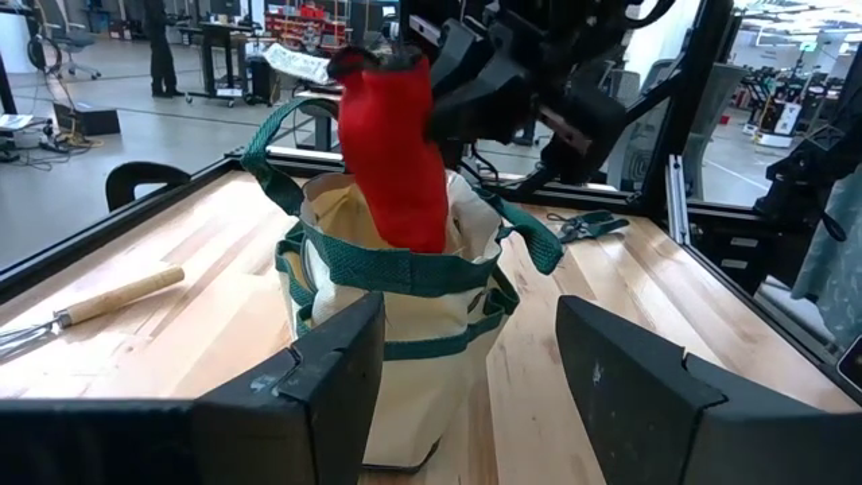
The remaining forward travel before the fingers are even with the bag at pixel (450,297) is 3 inches.
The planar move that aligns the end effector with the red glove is 1 inch to the left and 1 inch up.
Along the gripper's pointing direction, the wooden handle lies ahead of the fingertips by 9 inches.
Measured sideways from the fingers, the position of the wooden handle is 11 inches to the left.
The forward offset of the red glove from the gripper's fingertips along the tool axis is 4 inches.
